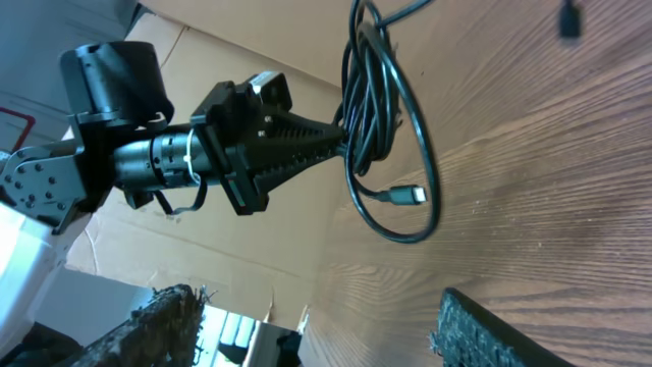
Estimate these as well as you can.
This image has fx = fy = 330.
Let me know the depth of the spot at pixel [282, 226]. 99.2 cm
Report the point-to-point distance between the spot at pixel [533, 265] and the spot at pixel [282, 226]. 79.1 cm
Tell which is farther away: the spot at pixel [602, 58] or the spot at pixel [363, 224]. the spot at pixel [363, 224]
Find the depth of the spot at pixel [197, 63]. 104.8 cm
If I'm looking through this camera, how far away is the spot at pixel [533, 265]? 25.7 cm
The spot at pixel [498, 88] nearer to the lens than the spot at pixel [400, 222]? yes
